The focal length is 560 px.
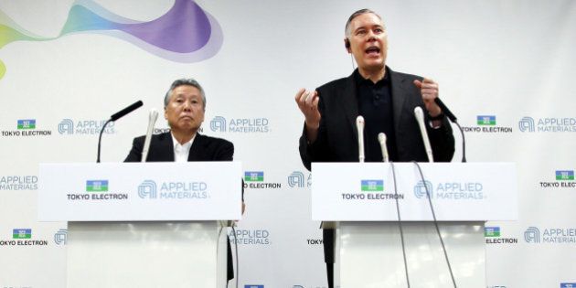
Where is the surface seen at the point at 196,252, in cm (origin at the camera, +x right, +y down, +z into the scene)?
(-33, 39, 199)

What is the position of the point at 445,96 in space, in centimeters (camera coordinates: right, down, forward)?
(111, -34, 393)

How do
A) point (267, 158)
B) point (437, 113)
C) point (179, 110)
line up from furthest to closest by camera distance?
point (267, 158) → point (179, 110) → point (437, 113)

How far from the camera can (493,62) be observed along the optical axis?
396cm

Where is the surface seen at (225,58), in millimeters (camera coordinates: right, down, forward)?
(-454, -616, 4043)

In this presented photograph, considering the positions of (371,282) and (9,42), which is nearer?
(371,282)

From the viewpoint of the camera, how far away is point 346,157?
9.00 ft

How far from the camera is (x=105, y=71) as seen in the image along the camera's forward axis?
407 cm

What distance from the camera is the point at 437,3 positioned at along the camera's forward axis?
4.05m

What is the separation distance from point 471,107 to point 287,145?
1.31m

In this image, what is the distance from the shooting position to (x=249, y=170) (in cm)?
389

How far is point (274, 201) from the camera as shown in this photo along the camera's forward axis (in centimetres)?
385

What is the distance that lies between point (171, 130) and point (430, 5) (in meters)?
2.10

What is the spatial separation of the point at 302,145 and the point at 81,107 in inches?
81.9

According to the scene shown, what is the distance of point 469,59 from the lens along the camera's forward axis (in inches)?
156

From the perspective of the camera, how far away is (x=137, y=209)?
197 centimetres

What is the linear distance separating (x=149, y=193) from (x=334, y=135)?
109 centimetres

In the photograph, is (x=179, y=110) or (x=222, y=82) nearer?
(x=179, y=110)

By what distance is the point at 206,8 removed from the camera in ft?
13.5

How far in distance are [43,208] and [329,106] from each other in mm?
1465

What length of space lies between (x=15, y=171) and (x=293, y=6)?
7.60ft

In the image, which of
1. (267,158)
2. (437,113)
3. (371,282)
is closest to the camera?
(371,282)

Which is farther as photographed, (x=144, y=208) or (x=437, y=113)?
(x=437, y=113)
